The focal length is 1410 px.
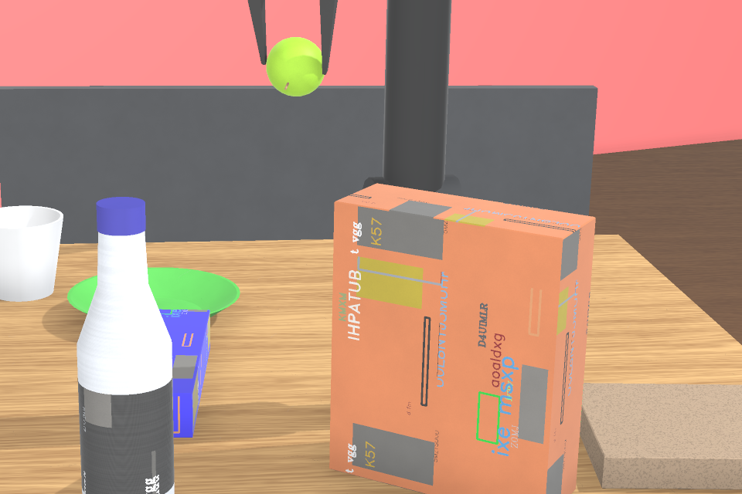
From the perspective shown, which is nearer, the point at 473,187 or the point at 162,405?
the point at 162,405

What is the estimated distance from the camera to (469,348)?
3.165 feet

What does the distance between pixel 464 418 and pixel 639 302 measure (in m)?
0.506

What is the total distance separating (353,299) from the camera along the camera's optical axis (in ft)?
3.280

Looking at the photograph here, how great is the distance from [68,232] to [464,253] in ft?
2.960

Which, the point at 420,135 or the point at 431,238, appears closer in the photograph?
the point at 431,238

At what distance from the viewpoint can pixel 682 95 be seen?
5455mm

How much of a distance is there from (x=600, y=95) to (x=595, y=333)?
4028mm

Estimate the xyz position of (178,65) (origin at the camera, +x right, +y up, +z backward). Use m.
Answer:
(-0.608, 0.574, -4.441)

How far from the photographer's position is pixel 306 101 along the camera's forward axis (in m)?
1.734

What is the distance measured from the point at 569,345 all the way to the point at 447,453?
0.389 ft

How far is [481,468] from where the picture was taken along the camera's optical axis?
0.983 m

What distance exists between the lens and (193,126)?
172.2 centimetres

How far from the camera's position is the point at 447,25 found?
105.2cm

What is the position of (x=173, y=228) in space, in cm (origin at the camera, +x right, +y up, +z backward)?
(-24.6, 2.4, -175.5)

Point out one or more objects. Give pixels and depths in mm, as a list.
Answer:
- box (457, 342): 968 mm
- cup (28, 252): 1370 mm

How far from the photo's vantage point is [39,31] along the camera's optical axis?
4.204 m
